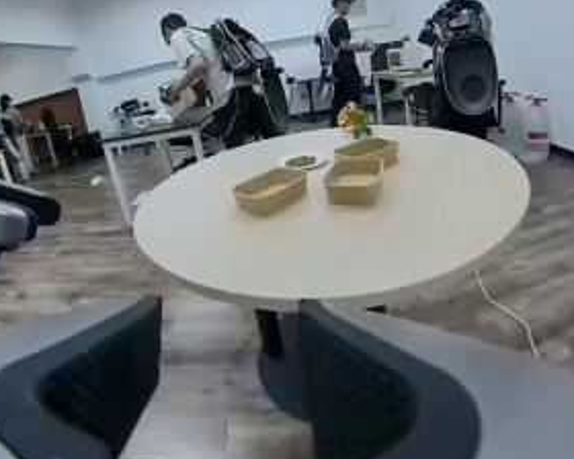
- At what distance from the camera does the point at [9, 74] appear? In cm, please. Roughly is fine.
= 346
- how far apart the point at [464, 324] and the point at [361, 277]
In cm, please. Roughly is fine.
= 104
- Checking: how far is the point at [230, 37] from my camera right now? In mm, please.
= 1782
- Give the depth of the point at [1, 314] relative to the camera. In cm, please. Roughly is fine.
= 140
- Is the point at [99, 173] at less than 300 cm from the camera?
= No.
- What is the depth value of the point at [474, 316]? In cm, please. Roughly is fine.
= 123
